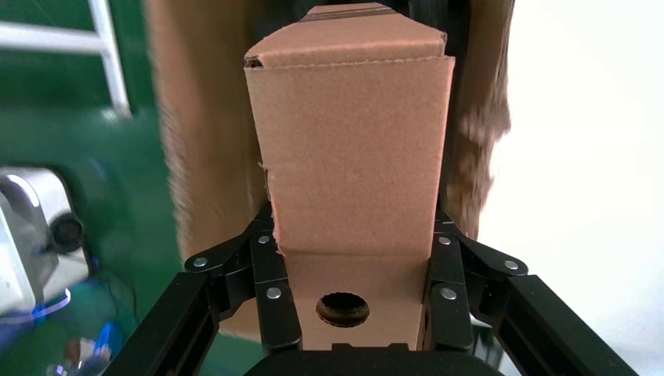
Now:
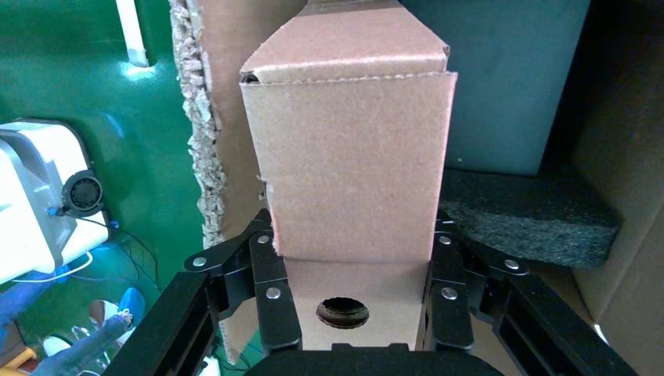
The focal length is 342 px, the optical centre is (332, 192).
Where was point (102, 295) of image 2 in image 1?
[79, 333]
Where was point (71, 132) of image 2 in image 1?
[56, 176]
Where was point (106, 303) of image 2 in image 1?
[82, 343]
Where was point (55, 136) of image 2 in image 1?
[42, 179]
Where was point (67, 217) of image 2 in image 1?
[50, 255]
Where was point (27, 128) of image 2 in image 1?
[15, 172]
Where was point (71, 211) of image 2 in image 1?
[54, 249]
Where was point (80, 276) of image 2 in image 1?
[58, 316]
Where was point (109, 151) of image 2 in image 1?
[91, 193]
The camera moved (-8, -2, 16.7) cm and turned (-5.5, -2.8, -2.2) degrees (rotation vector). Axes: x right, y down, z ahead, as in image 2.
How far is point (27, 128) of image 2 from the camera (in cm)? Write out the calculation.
Same point in image 1: (15, 172)
Lens distortion: small
Without the rotation = (15, 172) rotated by (5.5, 2.8, 2.2) degrees = (43, 129)
Shift in x = 43 − 27 = 16 px
Pixels from centre = 43 − 332 = -289 px
Depth = (focal length × move right − pixels from centre × move ahead) ÷ shift = (342 × (-8) − (-289) × 16.7) ÷ 16 = (-2736 − (-4826.3)) ÷ 16 = 2090.3 ÷ 16 = 130.6 cm
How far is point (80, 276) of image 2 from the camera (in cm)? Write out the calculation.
Same point in image 1: (58, 316)
Lens distortion: small
Without the rotation = (58, 316) rotated by (5.5, 2.8, 2.2) degrees = (88, 267)
Shift in y = 267 − 276 = -9 px, too small to triangulate
Estimated depth ≈ 202.8 cm
